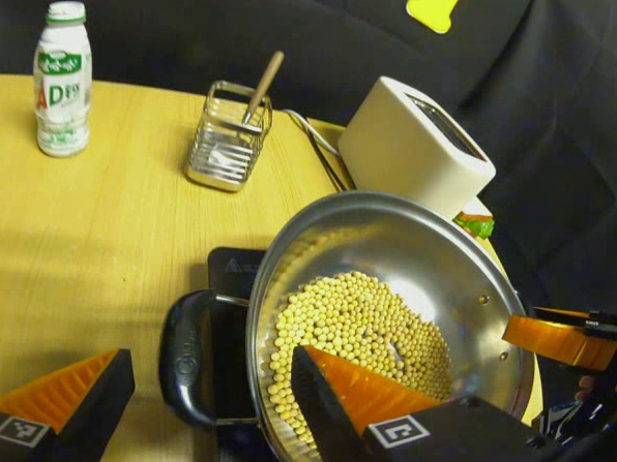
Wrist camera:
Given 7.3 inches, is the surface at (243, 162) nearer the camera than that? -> No.
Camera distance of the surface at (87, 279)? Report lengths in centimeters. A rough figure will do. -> 24 centimeters.
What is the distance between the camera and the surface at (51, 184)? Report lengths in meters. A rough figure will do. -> 0.27 meters.
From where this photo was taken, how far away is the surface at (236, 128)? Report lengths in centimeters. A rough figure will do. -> 32 centimeters.
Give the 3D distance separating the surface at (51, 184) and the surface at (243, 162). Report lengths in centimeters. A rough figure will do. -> 22 centimeters.
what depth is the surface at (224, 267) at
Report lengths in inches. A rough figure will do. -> 10 inches.
